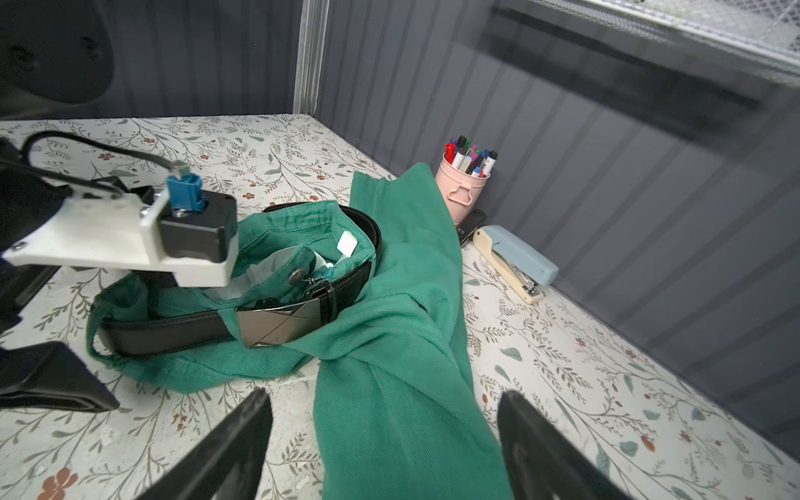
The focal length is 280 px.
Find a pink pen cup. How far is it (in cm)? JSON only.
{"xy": [459, 186], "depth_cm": 48.8}
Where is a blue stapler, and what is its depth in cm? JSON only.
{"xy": [521, 264], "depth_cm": 46.4}
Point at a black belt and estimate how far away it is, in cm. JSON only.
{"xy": [273, 323], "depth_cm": 24.3}
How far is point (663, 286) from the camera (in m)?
0.45
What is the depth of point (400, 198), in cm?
53.5
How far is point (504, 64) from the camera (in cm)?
49.4
